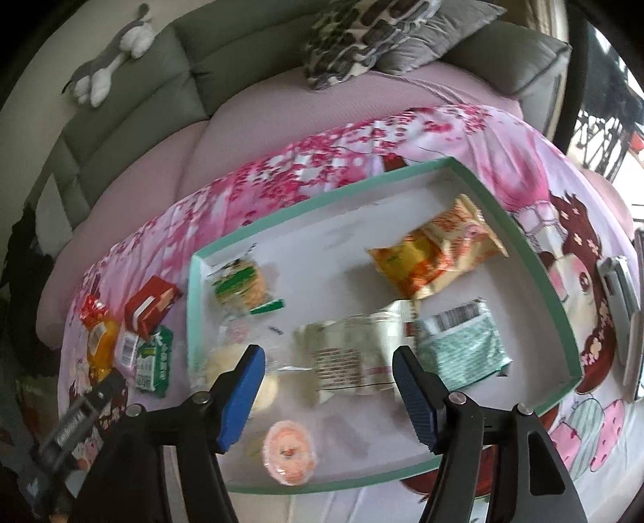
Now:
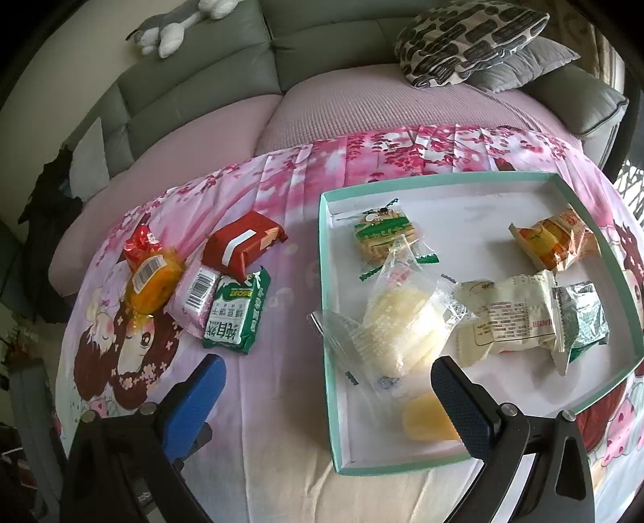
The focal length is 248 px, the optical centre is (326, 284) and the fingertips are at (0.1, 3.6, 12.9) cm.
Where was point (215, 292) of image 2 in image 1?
[137, 351]
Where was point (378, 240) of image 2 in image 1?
[229, 295]
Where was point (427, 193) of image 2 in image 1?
[287, 227]
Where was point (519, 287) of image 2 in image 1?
[350, 331]
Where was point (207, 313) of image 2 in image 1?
[135, 368]
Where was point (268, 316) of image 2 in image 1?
[173, 365]
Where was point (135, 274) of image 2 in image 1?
[89, 340]
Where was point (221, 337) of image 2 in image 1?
[144, 386]
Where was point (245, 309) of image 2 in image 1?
[152, 364]
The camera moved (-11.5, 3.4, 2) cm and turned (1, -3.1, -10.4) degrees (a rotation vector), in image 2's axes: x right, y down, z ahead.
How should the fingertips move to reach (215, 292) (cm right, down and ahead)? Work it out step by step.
Match in image 1: (137, 351)
Lens distortion: too large to triangulate
Depth by eye ≈ 20.3 cm
Right of the camera ≈ -9.7 cm
Down from the camera ≈ 0.7 cm
Offset = (right, down, depth) - fingertips = (-9.7, 0.7, 20.3) - (0.1, 3.6, 12.9) = (-9.8, -2.9, 7.4) cm
If I closed now, would that point be between the fingertips? no
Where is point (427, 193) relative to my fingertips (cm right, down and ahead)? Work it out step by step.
Match in image 1: (287, 227)
Lens distortion: too large to triangulate
Depth by eye ≈ 21.8 cm
Right of the camera ≈ 9.9 cm
Down from the camera ≈ -8.9 cm
Offset = (right, down, depth) - fingertips = (9.9, -8.9, 21.8) - (0.1, 3.6, 12.9) = (9.8, -12.5, 8.9) cm
If I closed now, would that point be between the fingertips? no
